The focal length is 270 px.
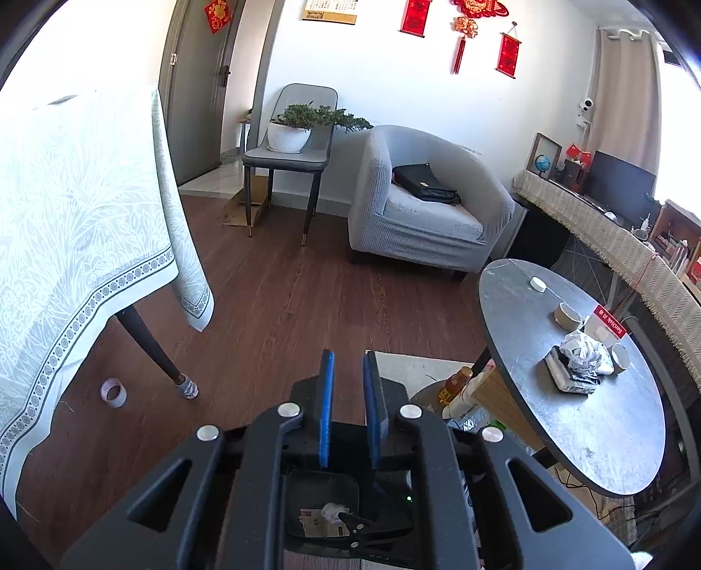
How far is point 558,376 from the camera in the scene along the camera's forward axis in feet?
0.684

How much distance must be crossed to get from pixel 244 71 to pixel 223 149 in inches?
33.71

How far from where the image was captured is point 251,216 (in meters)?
1.369

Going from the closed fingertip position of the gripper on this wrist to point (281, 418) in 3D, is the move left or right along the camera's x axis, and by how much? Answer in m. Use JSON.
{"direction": "left", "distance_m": 0.019}

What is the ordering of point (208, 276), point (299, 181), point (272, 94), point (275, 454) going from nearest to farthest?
1. point (275, 454)
2. point (208, 276)
3. point (272, 94)
4. point (299, 181)

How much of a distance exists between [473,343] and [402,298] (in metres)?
0.366

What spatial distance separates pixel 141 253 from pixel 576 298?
749 mm

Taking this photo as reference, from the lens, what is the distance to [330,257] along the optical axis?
4.287ft

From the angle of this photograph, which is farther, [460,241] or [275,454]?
[460,241]

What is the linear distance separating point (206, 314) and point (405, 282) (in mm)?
982

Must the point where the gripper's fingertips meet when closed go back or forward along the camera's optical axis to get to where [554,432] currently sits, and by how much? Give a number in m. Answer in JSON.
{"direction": "forward", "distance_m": 0.035}

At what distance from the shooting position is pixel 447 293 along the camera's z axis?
1262mm

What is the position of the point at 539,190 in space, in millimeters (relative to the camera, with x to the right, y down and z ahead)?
(1170, -612, 1251)

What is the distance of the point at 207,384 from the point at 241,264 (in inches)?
23.94

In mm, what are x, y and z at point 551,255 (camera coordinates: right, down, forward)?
(1400, -242, 1457)

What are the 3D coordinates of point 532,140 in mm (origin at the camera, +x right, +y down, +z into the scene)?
(1234, -1005, 1280)

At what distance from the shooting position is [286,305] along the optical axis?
3.236 ft

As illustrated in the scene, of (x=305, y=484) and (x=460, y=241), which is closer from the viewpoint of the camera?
(x=305, y=484)

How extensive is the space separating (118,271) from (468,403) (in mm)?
658

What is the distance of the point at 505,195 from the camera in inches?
39.84

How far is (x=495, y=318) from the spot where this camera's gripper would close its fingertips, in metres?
0.236

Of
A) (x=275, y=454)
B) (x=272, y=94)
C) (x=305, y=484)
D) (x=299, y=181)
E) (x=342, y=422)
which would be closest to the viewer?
(x=275, y=454)

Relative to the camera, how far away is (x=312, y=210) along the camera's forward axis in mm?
1253

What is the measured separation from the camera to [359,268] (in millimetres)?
1285

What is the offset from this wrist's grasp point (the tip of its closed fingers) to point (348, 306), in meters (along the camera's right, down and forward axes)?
(0.000, 0.028, 0.918)

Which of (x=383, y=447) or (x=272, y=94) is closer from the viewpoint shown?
(x=383, y=447)

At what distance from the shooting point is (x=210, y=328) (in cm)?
82.2
